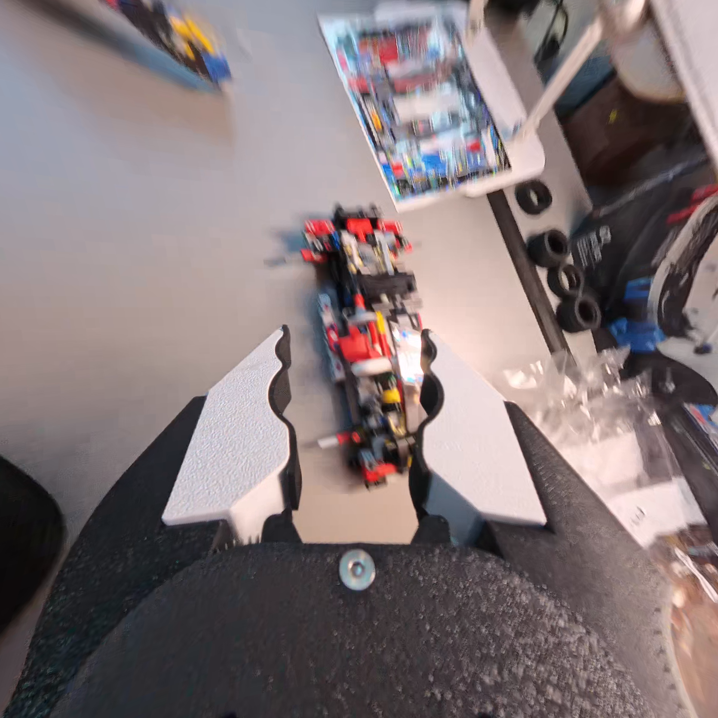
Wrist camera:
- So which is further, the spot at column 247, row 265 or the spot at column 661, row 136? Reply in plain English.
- The farther one is the spot at column 661, row 136.
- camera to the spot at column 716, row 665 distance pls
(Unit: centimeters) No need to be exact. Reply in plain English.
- Around 29 cm.
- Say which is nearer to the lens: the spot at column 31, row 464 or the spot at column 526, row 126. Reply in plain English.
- I'd say the spot at column 31, row 464.
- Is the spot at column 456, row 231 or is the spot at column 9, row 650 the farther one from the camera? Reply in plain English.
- That's the spot at column 456, row 231.
